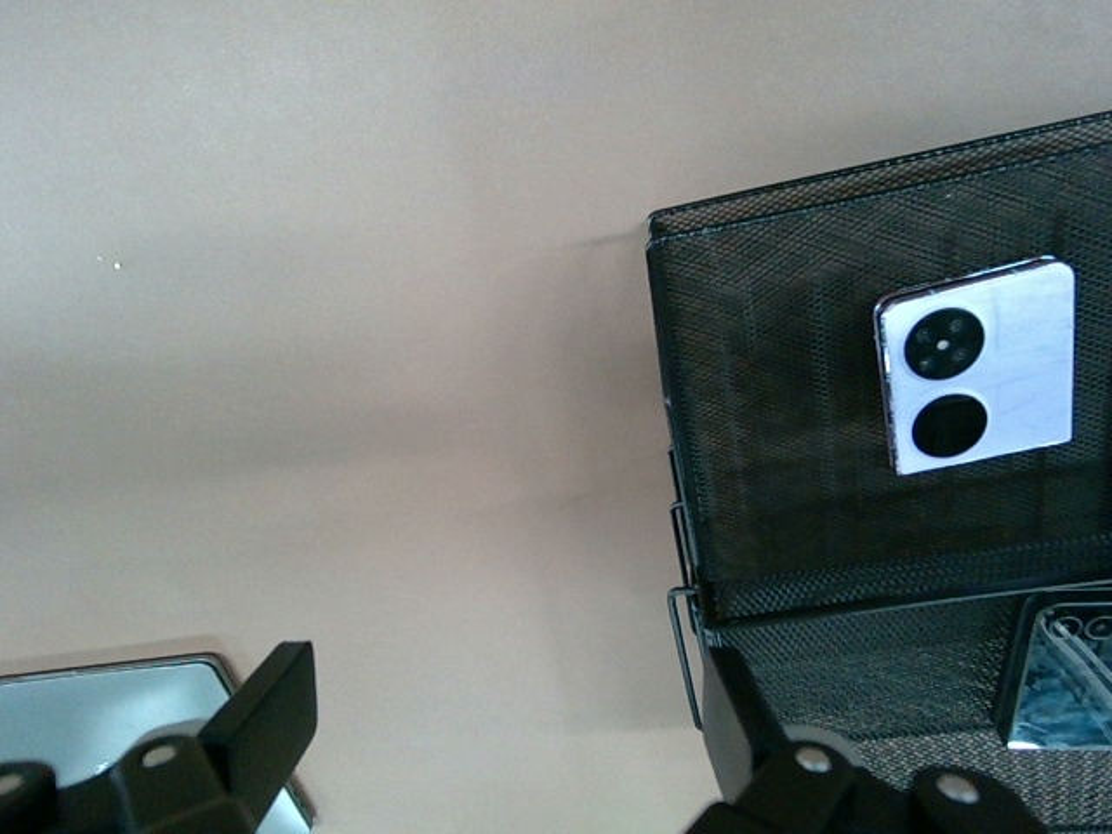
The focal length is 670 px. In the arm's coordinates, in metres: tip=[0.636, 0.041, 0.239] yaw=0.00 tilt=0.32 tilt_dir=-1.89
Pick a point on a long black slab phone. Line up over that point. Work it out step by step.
Long black slab phone: pixel (1065, 669)
Spot straight below the gripper: (579, 351)
Offset right in the image ≈ 0.211 m
Offset up in the image ≈ -0.087 m
Image right, in the arm's axes = (cos(yaw), sin(yaw)) = (cos(0.00), sin(0.00)) = (1.000, 0.000)
Image up, in the arm's axes = (-sin(yaw), cos(yaw)) = (0.000, 1.000)
Move = offset right × image right + offset up × image up = 0.211 × (1.000, 0.000) + (-0.087) × (0.000, 1.000) = (0.211, -0.087) m
Goal = tip + move = (0.636, 0.041) + (0.211, -0.087) = (0.847, -0.046) m
Distance to move = √(0.211² + (-0.087)²) = 0.228 m
Lined up before the move (within 0.02 m)? 0.228 ≥ 0.02, so no
